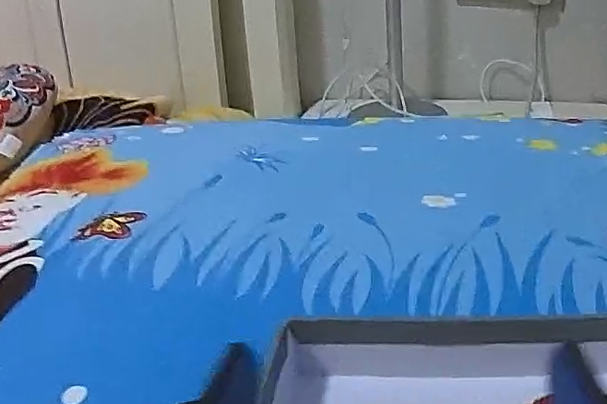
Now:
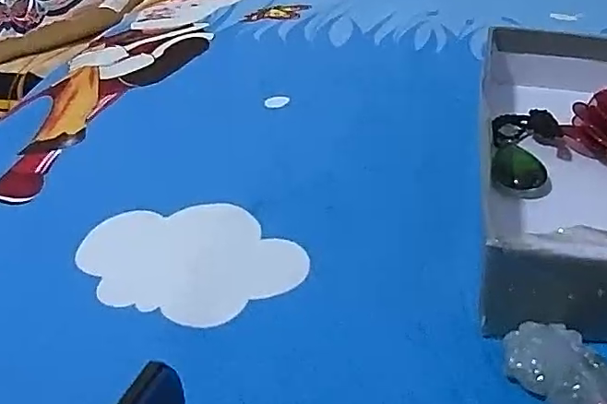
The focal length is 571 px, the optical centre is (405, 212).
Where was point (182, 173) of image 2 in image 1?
out of view
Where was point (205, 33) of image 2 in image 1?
[36, 258]
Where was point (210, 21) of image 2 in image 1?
[45, 238]
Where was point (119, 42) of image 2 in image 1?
out of view
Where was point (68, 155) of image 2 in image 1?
out of view
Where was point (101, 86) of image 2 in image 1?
out of view
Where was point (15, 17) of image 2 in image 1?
out of view
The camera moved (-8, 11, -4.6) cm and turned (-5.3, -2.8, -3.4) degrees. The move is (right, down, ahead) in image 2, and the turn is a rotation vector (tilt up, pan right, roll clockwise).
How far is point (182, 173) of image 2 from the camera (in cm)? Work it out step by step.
Match in image 1: out of view, so can't triangulate
Depth by eye ≈ 22.5 cm
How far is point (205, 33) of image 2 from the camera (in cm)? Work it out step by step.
Match in image 1: (36, 258)
Lens distortion: too large to triangulate
Depth by eye ≈ 36.0 cm
